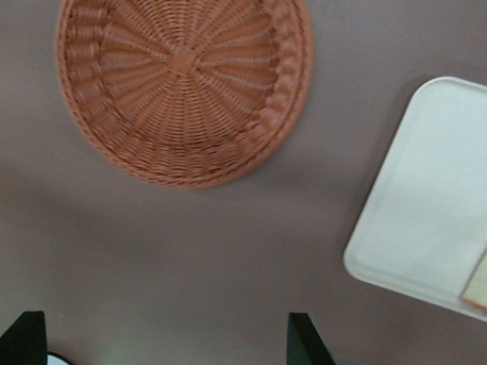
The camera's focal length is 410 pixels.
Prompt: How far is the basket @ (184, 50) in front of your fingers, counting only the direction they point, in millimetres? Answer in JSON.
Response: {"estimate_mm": 360}

